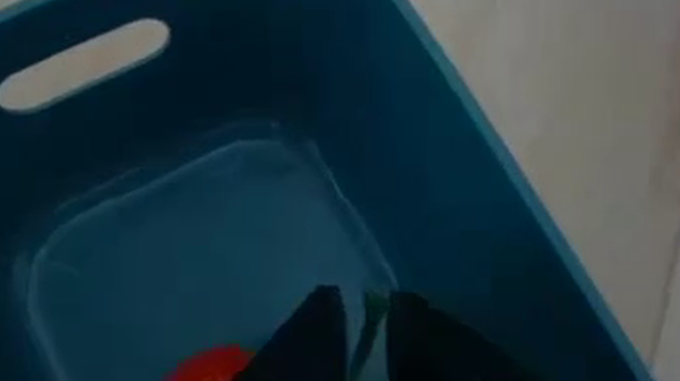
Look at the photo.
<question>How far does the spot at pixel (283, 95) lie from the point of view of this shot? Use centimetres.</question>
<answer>Around 14.9 centimeters.</answer>
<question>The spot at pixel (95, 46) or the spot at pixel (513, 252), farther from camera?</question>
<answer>The spot at pixel (95, 46).</answer>
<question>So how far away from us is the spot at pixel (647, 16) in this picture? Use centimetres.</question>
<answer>Around 18.3 centimeters.</answer>
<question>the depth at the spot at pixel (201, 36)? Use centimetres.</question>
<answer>Around 12.5 centimeters.</answer>
